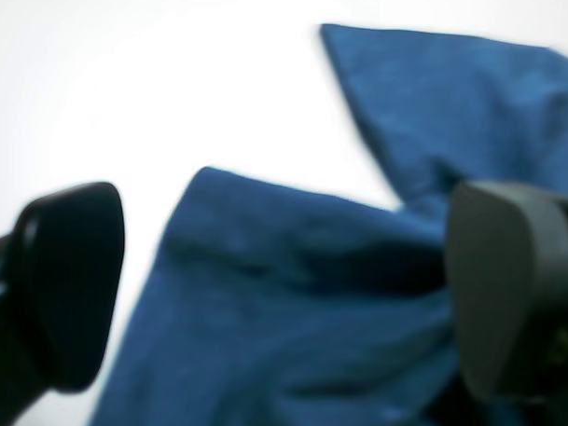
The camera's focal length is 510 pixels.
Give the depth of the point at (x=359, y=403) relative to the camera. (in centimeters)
About 22.1 centimetres.
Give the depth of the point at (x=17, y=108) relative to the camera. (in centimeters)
About 23.5 centimetres.
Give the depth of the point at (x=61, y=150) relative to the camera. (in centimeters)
About 23.4 centimetres.
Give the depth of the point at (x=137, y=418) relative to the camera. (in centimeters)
About 19.6 centimetres.
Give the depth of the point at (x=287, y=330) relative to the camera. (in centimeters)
About 22.9 centimetres.
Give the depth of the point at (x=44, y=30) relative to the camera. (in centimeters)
About 25.7 centimetres.
